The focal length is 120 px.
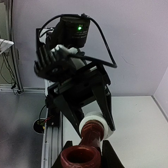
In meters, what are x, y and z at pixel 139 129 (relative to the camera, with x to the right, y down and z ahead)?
(0.330, 0.272, 0.629)

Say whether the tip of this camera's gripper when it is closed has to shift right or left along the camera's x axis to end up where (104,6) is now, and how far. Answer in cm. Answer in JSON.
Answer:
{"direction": "right", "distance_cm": 9.5}

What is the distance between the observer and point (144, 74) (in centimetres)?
81.1

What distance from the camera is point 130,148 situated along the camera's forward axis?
1.726 ft

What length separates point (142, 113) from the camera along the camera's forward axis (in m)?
0.735

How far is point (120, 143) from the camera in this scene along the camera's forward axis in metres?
0.553

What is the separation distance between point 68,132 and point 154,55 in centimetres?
73.2

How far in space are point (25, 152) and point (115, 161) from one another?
0.548 m

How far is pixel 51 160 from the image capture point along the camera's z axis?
0.438 metres

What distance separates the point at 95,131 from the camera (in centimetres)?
12.3

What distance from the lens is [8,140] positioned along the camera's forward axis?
471 millimetres

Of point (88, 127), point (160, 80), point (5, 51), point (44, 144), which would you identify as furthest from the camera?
point (160, 80)

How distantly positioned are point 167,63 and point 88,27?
0.853m

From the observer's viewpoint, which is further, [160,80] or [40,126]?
[160,80]

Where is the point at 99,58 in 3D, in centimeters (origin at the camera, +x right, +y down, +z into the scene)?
(8.9, -14.9, 69.4)

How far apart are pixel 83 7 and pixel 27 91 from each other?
24.66 inches

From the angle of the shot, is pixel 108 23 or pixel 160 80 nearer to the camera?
pixel 108 23

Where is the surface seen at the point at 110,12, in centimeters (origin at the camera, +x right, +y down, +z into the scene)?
(13.6, -37.0, 54.2)

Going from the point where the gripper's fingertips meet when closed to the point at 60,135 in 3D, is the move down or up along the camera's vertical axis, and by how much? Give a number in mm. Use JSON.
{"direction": "down", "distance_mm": 202}

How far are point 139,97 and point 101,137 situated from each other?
2.804 ft

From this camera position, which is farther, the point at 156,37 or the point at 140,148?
the point at 156,37

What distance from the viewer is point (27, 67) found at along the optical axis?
0.686 metres

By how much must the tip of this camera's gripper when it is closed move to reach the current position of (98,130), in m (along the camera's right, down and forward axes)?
(0.010, 0.001, 0.033)

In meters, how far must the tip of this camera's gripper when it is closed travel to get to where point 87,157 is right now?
0.017

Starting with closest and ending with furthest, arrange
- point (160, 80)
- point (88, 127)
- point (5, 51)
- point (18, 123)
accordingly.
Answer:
1. point (88, 127)
2. point (18, 123)
3. point (5, 51)
4. point (160, 80)

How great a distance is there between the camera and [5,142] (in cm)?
46.2

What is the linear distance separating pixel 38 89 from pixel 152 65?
821mm
